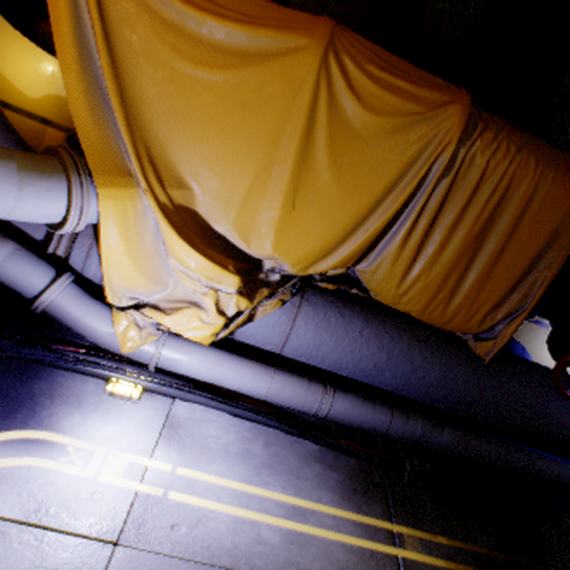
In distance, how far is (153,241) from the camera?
3657 millimetres

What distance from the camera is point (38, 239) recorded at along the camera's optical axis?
3.97 m

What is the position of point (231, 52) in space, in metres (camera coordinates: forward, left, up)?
(3.42, 0.29, 1.36)

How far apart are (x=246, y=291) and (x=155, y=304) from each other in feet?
1.94

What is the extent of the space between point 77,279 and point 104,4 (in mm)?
1733

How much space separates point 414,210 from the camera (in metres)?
3.76

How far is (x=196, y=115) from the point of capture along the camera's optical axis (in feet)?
11.5

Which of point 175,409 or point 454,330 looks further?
point 454,330

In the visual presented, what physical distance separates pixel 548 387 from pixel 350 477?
6.55ft

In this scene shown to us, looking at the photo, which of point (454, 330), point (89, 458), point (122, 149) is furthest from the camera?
point (454, 330)

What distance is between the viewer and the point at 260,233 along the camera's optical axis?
3.80 meters

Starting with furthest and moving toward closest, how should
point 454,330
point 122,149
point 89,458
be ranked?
point 454,330, point 122,149, point 89,458

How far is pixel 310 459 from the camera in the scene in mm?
3648

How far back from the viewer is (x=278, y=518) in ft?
10.1

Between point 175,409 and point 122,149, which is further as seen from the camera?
point 175,409

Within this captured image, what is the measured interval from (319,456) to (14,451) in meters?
1.74

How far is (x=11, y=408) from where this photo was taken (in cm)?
324

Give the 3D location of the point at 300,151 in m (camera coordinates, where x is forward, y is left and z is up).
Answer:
(3.59, -0.12, 0.84)

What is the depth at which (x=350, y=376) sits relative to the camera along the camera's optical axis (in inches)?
168

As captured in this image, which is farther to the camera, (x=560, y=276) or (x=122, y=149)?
(x=560, y=276)

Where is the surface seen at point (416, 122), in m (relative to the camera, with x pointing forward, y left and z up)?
(3.55, -0.87, 1.05)

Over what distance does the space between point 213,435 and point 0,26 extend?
3.52 meters

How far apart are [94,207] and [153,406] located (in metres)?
1.24
